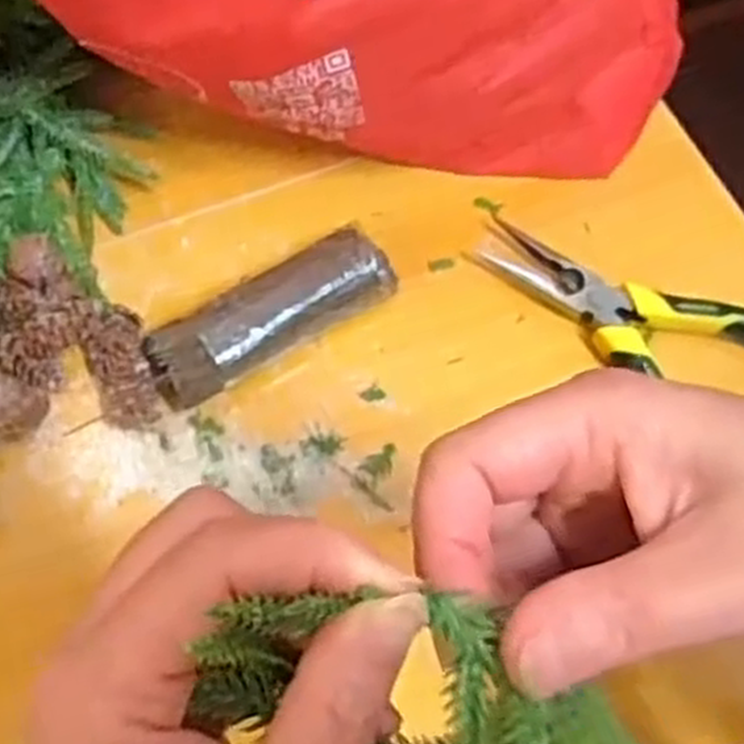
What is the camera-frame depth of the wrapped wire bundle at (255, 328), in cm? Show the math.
Edges: (153, 381), (383, 252)
Physical span across the line of sight ≈ 11.5 cm
Apparent span = √((383 - 153)² + (381 - 252)²) = 264 px
Focal length ≈ 990 px
Distance = focal length · physical span / apparent span = 990 · 11.5 / 264 = 43.1 cm
